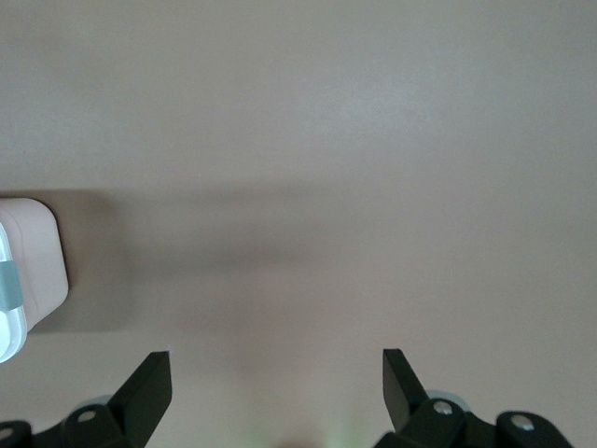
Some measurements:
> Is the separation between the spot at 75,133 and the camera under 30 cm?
no
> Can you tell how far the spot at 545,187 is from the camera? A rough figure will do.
55 cm
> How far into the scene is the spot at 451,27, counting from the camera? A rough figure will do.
51 cm
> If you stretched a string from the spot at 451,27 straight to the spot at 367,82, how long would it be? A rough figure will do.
14 cm
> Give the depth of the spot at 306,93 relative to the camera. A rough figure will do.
54 cm
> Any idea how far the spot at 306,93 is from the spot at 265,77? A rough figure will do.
7 cm
